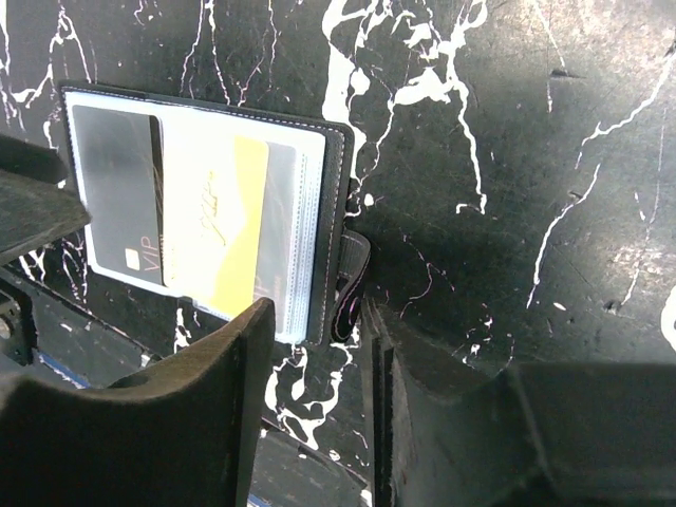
- farther of the point at (63, 75) and the point at (345, 220): the point at (63, 75)
- lens-to-point at (152, 360) distance: 26.7 centimetres
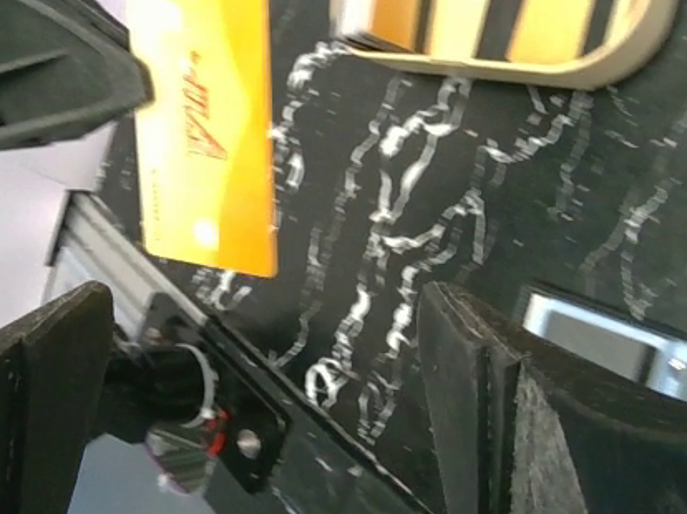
- farther of the point at (684, 385) and the point at (496, 269): the point at (496, 269)
- lens-to-point at (14, 353) distance: 9.4 centimetres
